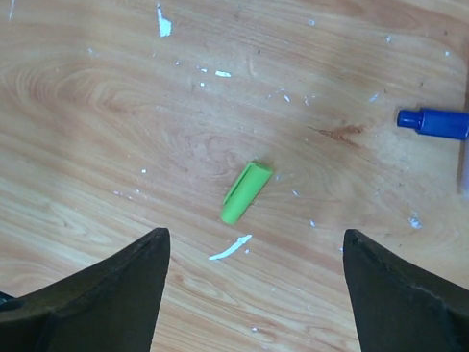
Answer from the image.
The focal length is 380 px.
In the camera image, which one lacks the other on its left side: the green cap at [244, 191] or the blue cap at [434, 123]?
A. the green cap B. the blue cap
A
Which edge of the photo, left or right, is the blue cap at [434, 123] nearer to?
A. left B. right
B
